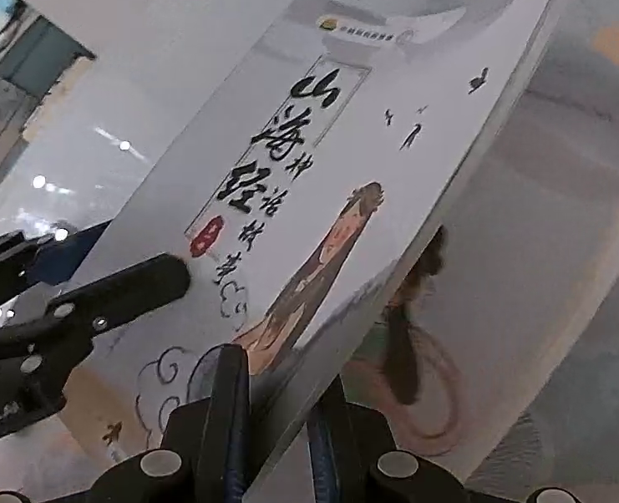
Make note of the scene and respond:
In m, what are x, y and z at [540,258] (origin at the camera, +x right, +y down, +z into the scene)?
(0.062, 0.003, 0.128)

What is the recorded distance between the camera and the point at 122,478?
6.7 cm

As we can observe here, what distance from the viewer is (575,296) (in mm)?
118

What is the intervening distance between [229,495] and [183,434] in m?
0.017

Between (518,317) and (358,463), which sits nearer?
(358,463)

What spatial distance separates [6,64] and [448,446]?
1.547 m

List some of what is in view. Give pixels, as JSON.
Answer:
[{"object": "book", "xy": [347, 159]}]

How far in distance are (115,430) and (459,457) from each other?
10.7cm

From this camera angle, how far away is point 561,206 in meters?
0.130

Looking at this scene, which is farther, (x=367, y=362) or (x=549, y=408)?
(x=367, y=362)

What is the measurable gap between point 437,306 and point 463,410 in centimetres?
3.0

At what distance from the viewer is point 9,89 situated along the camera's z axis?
127.7cm

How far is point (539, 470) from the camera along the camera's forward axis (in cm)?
10.8

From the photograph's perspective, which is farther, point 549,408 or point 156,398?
point 156,398

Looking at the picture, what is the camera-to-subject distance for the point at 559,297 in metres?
0.121

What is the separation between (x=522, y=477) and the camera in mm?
109

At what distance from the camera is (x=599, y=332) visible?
117 mm

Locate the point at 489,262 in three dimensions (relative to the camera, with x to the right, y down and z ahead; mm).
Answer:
(49, 3, 135)
